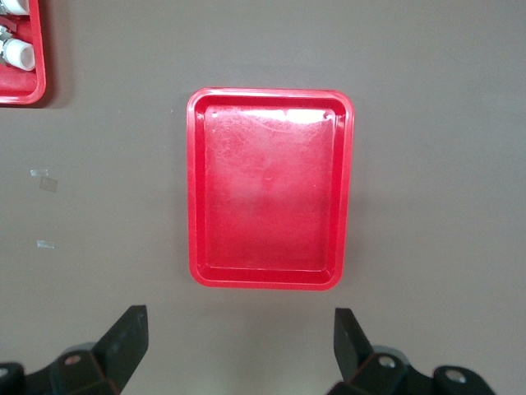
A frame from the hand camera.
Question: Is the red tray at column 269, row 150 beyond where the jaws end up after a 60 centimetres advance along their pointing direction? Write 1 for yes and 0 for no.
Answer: 0

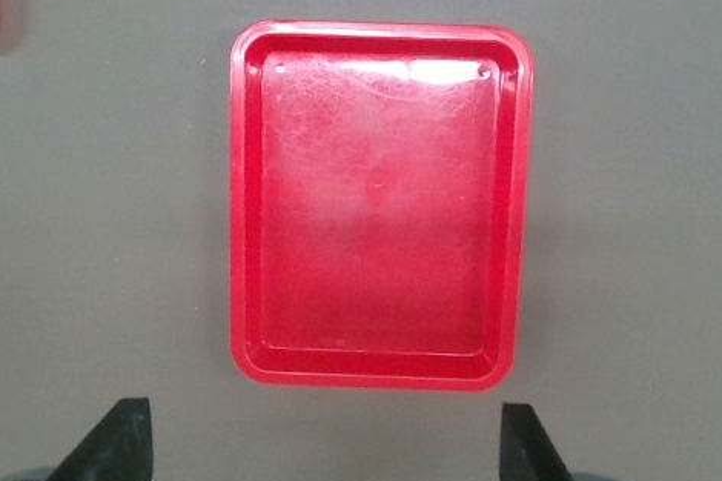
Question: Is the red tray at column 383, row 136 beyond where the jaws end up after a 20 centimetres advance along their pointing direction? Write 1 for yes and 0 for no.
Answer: 1

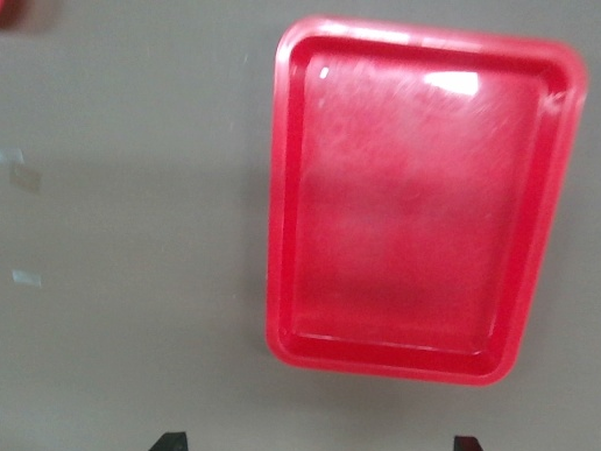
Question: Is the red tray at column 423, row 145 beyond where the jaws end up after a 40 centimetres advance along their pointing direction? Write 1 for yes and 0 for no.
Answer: 0

